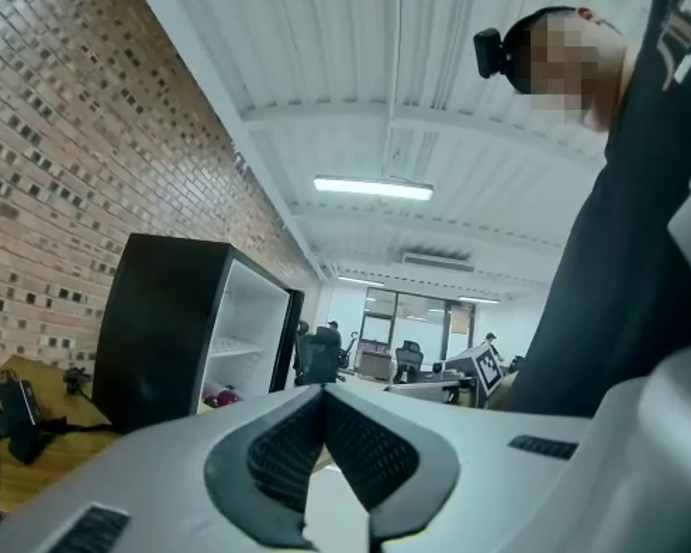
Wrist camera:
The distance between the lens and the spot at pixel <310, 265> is 4.54 m.
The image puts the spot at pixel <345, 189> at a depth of 2.19 m.
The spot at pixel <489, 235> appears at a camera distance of 3.12 m.
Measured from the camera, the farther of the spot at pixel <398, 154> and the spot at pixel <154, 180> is the spot at pixel <398, 154>.
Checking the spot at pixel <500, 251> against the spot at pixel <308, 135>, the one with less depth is the spot at pixel <308, 135>.
